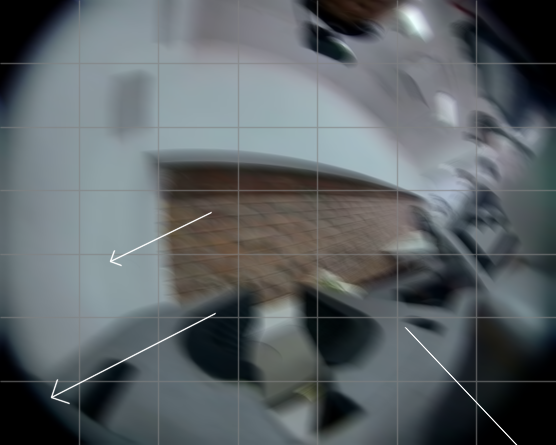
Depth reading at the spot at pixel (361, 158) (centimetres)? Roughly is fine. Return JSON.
{"estimate_cm": 93}
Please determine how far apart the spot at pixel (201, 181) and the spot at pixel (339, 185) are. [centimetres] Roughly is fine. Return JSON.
{"estimate_cm": 93}
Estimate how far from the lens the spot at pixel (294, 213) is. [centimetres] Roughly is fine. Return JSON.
{"estimate_cm": 71}
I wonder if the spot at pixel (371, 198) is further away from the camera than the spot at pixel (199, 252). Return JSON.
{"estimate": true}
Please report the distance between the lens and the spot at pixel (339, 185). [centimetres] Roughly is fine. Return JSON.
{"estimate_cm": 95}
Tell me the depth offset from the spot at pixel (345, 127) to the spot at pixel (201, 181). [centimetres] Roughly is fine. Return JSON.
{"estimate_cm": -42}
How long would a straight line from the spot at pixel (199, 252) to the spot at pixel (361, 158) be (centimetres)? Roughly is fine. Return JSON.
{"estimate_cm": 130}
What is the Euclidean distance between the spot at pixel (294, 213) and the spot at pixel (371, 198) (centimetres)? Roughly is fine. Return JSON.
{"estimate_cm": 97}
